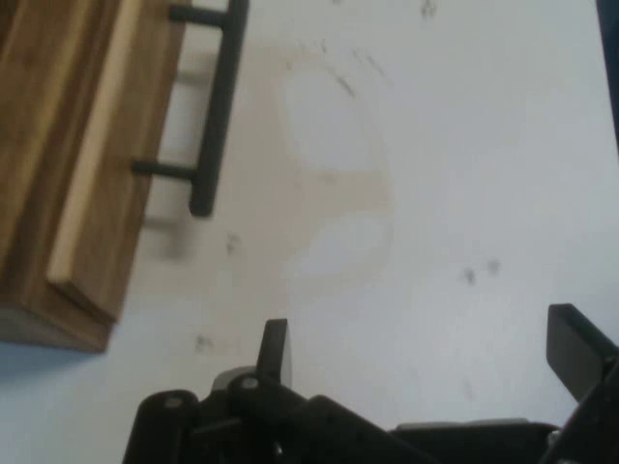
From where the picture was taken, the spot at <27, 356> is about 15.6 inches away.
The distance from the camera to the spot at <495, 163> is 18.7 inches.
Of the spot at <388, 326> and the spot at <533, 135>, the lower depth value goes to the spot at <388, 326>.
